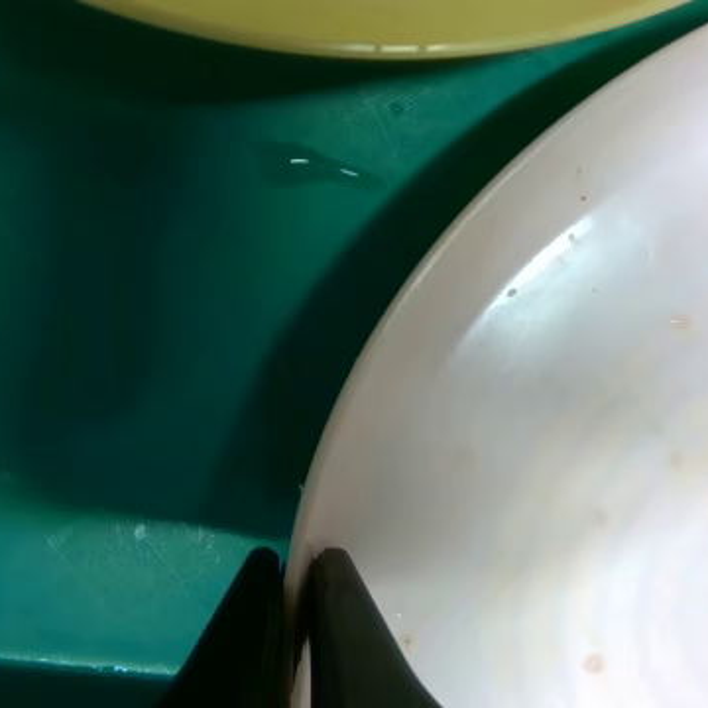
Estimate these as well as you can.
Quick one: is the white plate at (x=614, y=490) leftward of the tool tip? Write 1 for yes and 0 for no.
0
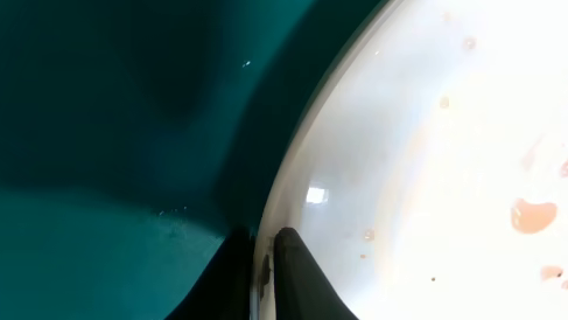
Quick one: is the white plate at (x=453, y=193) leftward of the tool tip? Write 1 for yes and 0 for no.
0
